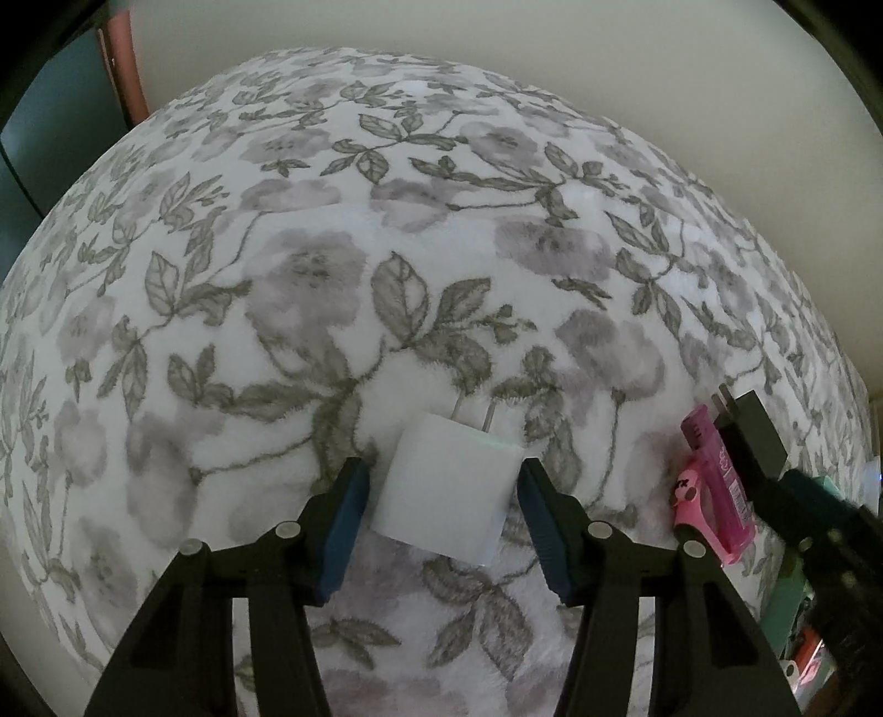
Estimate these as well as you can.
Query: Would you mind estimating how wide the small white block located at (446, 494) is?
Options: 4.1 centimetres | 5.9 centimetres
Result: 4.1 centimetres
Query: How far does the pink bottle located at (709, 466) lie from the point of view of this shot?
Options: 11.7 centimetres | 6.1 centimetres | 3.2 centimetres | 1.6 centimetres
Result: 11.7 centimetres
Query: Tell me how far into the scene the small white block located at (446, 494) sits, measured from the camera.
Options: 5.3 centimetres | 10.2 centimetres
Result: 10.2 centimetres
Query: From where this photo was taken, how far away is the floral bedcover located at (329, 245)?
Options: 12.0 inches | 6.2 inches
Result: 6.2 inches
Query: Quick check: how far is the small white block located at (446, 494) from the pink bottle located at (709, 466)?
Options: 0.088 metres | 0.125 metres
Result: 0.125 metres
